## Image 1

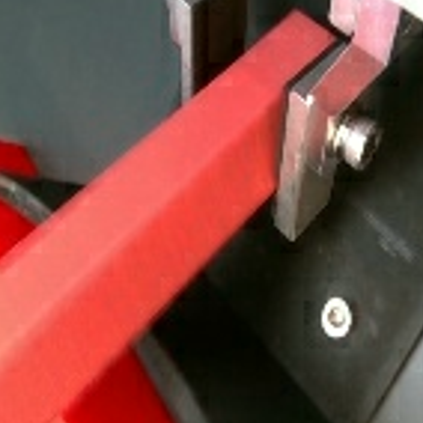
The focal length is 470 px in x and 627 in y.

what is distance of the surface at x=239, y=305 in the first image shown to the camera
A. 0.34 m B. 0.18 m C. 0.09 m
B. 0.18 m
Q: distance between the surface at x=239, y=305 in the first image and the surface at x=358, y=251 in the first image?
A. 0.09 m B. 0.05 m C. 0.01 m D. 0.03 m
B. 0.05 m
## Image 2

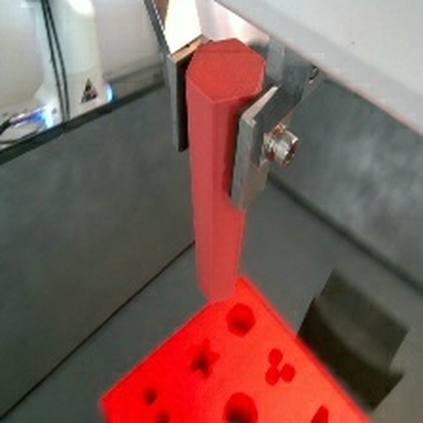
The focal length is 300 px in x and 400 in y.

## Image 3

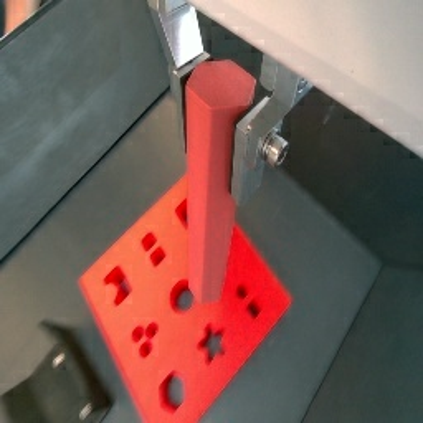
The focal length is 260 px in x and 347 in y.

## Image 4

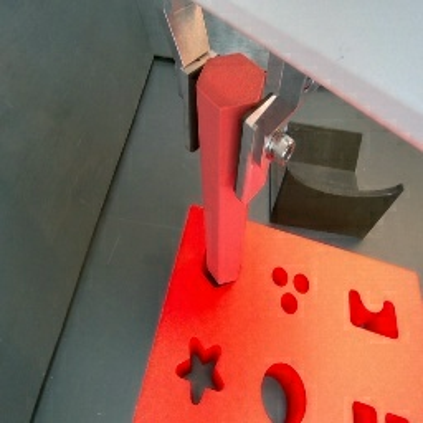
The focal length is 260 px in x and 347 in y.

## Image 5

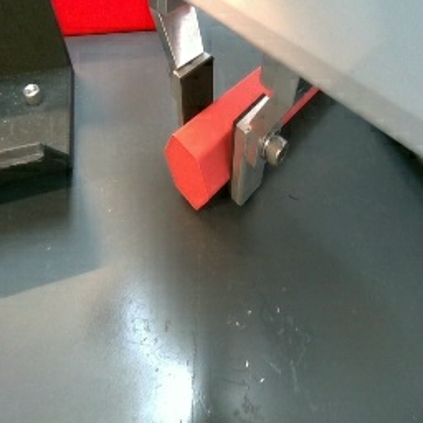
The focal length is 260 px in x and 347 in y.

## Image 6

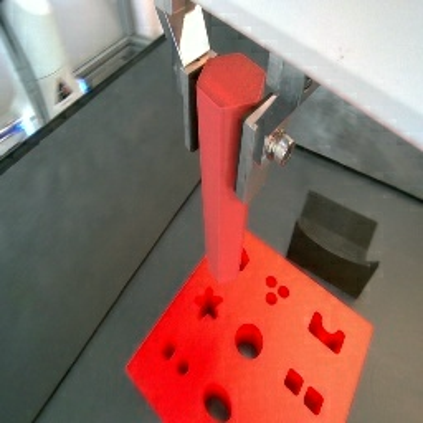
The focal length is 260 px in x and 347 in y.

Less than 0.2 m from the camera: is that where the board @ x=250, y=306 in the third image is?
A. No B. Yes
A. No
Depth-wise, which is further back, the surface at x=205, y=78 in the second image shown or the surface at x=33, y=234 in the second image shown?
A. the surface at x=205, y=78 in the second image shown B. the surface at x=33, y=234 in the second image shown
B. the surface at x=33, y=234 in the second image shown
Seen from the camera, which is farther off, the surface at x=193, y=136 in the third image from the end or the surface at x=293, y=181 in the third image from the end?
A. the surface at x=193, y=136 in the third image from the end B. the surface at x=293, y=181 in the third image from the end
B. the surface at x=293, y=181 in the third image from the end
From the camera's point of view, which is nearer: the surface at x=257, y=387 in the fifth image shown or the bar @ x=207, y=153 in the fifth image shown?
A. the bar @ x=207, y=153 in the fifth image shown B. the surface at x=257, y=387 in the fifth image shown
B. the surface at x=257, y=387 in the fifth image shown
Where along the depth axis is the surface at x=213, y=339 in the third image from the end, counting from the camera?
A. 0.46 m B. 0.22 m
B. 0.22 m
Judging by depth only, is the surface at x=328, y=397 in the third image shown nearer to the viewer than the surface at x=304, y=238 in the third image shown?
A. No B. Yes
B. Yes
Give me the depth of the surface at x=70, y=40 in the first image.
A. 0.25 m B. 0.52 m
A. 0.25 m
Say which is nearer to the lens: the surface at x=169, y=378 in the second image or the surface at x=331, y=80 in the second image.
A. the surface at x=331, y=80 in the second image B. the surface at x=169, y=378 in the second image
B. the surface at x=169, y=378 in the second image
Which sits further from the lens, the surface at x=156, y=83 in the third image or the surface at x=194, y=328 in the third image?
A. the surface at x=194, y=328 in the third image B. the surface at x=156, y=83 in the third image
B. the surface at x=156, y=83 in the third image
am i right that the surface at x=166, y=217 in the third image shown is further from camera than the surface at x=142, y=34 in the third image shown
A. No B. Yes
A. No
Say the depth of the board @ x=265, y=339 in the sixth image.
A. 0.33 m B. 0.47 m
A. 0.33 m
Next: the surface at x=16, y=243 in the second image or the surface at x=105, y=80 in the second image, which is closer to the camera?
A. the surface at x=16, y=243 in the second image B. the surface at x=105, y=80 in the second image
A. the surface at x=16, y=243 in the second image
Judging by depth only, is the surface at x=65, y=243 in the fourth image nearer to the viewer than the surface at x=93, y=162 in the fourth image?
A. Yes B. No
A. Yes
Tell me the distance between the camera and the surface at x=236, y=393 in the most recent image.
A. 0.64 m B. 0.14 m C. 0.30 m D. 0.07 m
C. 0.30 m
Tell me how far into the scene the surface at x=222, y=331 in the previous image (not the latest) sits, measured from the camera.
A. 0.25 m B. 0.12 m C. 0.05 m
B. 0.12 m
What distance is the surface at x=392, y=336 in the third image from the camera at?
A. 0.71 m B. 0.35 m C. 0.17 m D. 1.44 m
B. 0.35 m
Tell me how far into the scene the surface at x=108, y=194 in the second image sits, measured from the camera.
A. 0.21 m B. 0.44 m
B. 0.44 m
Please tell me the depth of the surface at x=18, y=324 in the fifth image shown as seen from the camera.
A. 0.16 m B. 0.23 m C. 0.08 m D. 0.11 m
D. 0.11 m
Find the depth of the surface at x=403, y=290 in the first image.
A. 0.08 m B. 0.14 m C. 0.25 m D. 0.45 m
B. 0.14 m
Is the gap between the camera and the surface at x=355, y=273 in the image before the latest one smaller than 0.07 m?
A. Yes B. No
B. No
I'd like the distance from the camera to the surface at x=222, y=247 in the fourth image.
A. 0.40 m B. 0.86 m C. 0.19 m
C. 0.19 m
